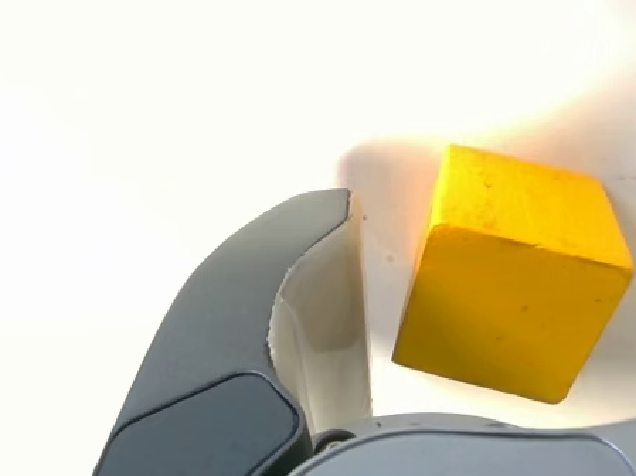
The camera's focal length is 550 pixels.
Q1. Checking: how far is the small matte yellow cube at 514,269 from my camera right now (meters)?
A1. Roughly 0.104 meters.

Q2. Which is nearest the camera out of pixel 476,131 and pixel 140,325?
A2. Pixel 476,131.

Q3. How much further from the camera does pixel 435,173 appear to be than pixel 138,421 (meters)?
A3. Roughly 0.068 meters.

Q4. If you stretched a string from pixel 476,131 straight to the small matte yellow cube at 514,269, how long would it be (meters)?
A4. Roughly 0.042 meters.

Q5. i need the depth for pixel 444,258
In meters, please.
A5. Roughly 0.107 meters.

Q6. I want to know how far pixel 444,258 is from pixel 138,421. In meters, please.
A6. Roughly 0.063 meters.

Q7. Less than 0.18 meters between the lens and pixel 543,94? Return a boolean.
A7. True

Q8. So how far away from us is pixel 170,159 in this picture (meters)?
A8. Roughly 0.159 meters.

